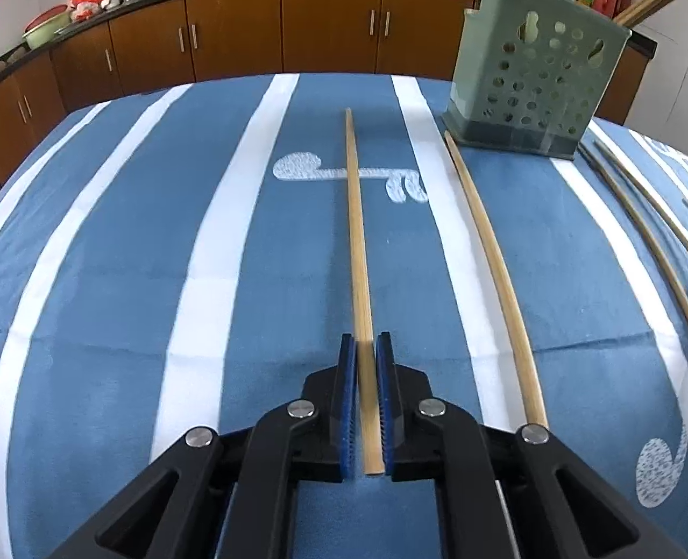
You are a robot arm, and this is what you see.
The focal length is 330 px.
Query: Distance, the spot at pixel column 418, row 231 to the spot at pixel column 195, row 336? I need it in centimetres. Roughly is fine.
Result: 12 cm
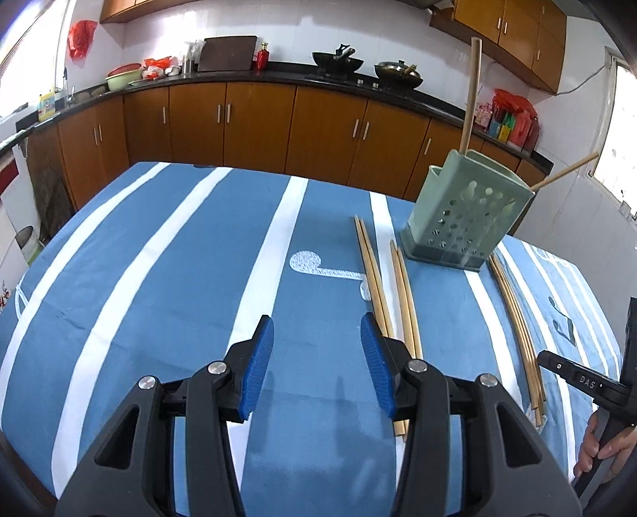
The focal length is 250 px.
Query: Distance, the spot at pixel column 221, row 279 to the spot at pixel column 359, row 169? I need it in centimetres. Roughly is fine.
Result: 130 cm
